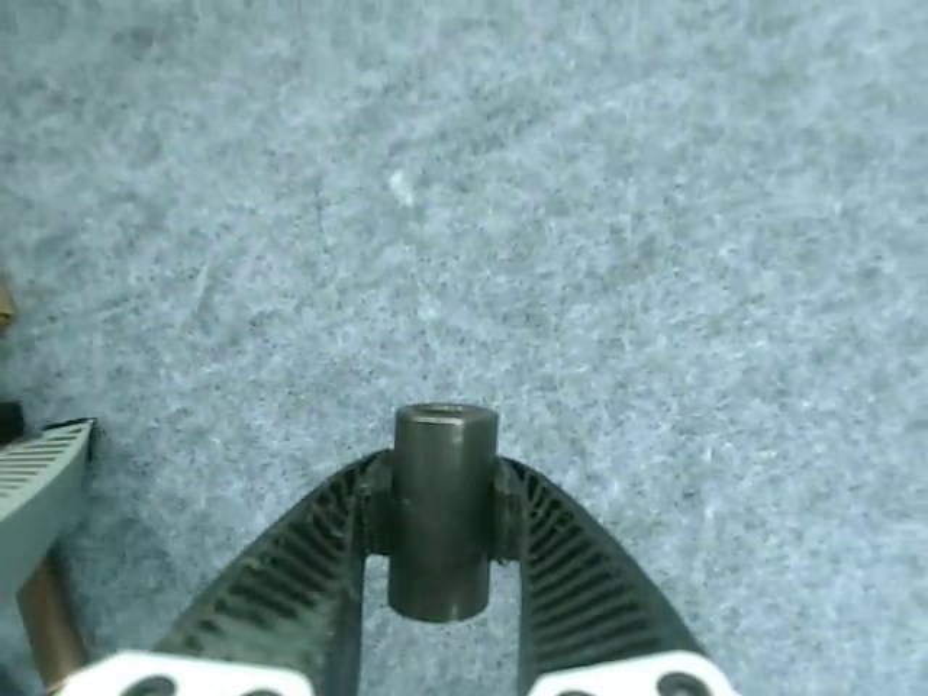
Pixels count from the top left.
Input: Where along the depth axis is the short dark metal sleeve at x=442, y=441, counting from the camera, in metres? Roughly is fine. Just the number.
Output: 0.11
